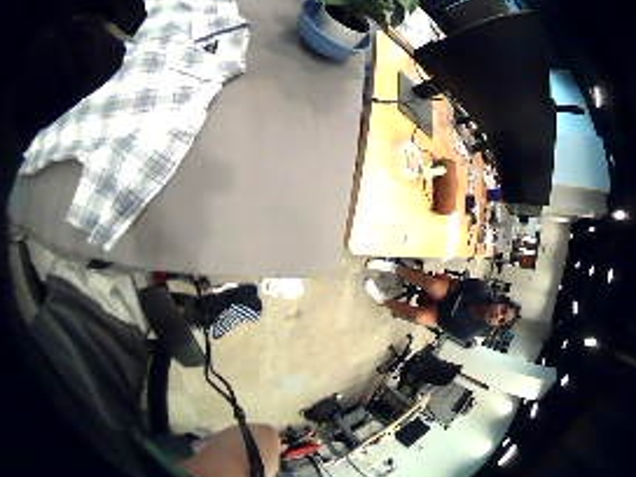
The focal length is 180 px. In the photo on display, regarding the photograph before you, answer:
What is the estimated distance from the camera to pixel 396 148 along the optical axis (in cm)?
47.9

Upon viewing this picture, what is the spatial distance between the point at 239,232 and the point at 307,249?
0.389 feet

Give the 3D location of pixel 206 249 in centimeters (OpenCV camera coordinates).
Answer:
(-15.7, 1.8, 23.0)

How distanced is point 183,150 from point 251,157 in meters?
0.098

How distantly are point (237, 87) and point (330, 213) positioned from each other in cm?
27.0

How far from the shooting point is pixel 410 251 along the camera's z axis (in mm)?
578

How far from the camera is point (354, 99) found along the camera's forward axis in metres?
0.318

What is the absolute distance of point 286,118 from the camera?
0.836 ft

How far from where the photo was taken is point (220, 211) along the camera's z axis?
0.231 meters

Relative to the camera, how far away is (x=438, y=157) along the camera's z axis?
59.5 cm

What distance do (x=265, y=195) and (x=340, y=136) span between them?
18.7 cm

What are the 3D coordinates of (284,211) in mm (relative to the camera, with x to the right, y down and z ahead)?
(-53, -42, 281)

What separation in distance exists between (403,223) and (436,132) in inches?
17.27

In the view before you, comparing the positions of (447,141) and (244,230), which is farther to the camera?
(447,141)

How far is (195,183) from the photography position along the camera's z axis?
0.679 feet

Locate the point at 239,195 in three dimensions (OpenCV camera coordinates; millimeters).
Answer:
(-113, -62, 241)

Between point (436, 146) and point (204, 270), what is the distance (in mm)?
831

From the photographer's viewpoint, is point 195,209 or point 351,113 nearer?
point 195,209

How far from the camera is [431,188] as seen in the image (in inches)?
23.71

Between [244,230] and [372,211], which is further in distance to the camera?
[372,211]

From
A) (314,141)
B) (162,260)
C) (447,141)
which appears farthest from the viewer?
(447,141)

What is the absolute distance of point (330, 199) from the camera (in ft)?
1.057

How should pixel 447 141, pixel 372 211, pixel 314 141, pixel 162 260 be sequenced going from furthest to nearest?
pixel 447 141, pixel 372 211, pixel 314 141, pixel 162 260
